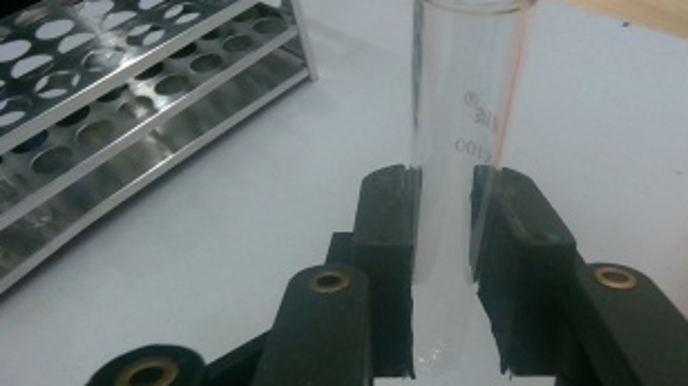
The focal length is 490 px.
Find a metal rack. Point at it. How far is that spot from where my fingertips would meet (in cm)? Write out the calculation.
Where the fingertips would meet: at (446, 240), depth ≈ 11.2 cm
Metal rack: at (103, 81), depth ≈ 22.0 cm
Ahead = object depth - fingertip depth = 22.0 - 11.2 = 10.8 cm
Right of the fingertips ≈ -14.8 cm
Down from the fingertips ≈ -6.6 cm
Total distance = √(ahead² + right² + down²) = √(10.8² + (-14.8)² + (-6.6)²) = 19.5 cm
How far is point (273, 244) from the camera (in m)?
0.245
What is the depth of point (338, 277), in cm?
7.4
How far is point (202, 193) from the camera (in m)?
0.270
